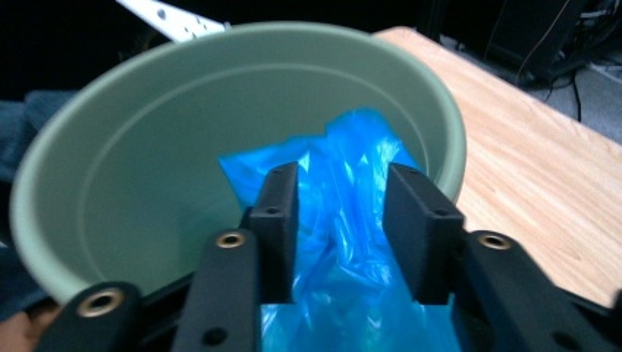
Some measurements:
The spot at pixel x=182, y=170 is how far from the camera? 22.8 cm
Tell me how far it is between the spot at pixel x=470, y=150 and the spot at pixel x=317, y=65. 27.3 cm
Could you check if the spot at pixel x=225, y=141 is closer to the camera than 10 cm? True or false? False
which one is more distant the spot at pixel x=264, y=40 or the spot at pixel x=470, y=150 The spot at pixel x=470, y=150
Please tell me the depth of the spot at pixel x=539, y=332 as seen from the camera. 4.7 cm
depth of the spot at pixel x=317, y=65 23.2 cm
